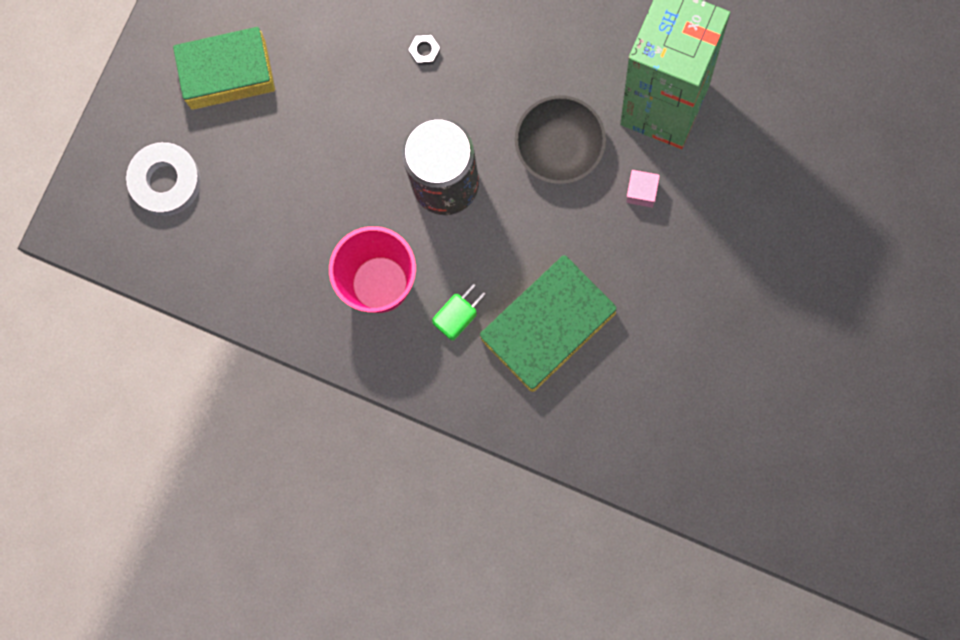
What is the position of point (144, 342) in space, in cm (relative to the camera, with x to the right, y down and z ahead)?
(-47.6, 3.2, 255.4)

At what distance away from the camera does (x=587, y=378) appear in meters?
1.724

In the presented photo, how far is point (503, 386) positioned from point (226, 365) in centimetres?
90.2

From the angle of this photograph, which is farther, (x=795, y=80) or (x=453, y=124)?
(x=795, y=80)

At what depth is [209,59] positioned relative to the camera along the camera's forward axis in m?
1.752

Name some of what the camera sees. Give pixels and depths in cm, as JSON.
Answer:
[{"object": "bowl", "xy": [560, 139], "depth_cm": 176.0}, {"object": "can", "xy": [441, 165], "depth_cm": 163.9}]

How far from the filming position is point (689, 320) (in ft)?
5.672

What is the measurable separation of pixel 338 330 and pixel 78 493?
91.9cm

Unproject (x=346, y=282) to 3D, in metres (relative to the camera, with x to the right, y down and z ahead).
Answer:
(-0.127, -0.036, 1.717)

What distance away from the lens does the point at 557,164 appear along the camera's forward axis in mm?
1756

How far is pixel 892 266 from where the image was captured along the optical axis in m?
1.729

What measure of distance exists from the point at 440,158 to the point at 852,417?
18.20 inches

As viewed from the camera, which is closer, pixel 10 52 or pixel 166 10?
pixel 166 10

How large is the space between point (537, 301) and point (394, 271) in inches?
5.69

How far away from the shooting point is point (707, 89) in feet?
5.760

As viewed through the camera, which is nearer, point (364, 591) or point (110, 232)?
point (110, 232)

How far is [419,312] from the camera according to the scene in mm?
1741

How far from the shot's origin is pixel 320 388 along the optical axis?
2.532m
